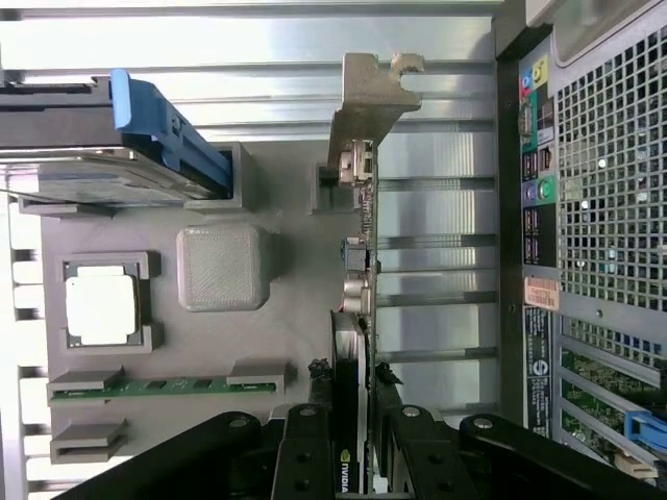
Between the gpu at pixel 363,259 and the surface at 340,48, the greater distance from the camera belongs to the surface at 340,48.
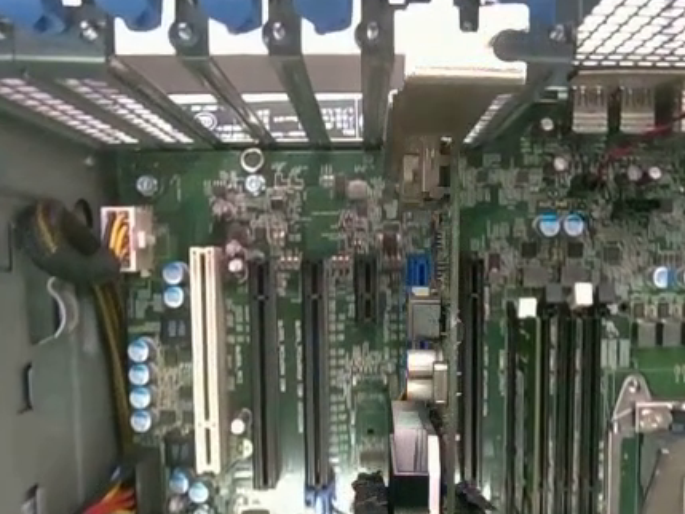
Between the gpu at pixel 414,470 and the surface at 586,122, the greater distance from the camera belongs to the surface at 586,122.
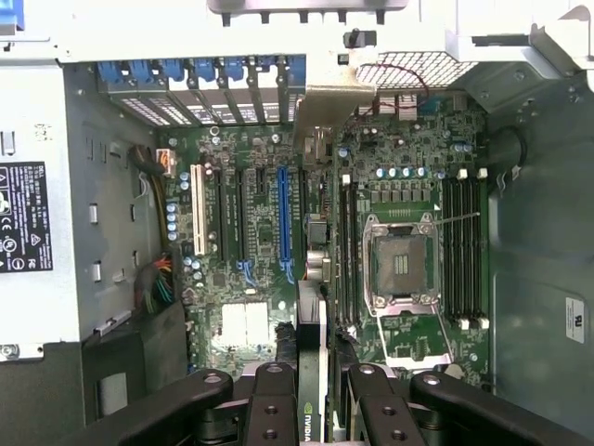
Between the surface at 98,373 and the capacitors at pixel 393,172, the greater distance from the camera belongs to the capacitors at pixel 393,172.
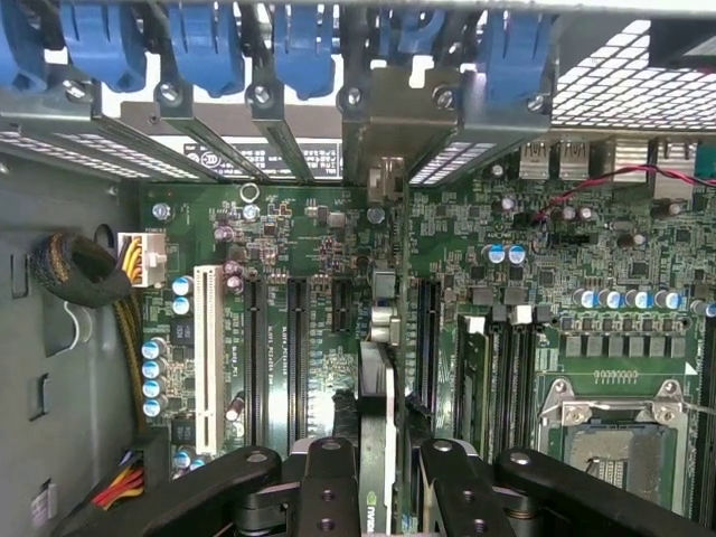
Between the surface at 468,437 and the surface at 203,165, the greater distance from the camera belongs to the surface at 468,437.
